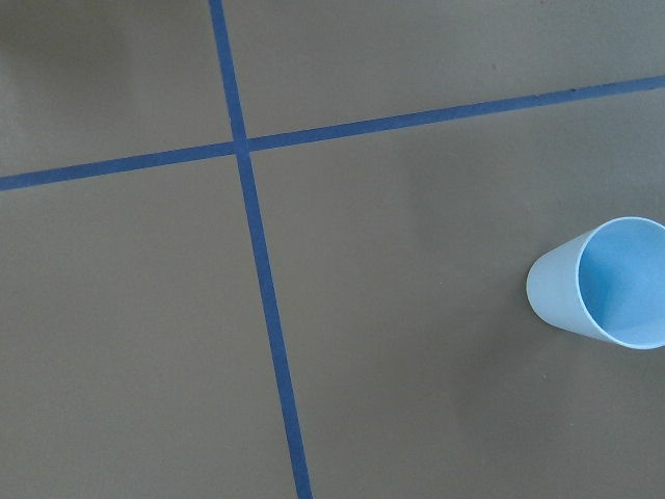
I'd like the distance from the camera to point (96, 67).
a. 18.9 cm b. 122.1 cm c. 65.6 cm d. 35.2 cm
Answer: d
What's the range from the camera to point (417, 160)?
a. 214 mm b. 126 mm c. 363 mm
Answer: c
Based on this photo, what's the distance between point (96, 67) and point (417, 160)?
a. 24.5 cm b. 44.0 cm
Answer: a
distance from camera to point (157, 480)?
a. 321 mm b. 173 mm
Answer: a
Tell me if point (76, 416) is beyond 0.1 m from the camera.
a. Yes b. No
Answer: a
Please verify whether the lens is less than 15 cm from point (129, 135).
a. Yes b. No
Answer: b
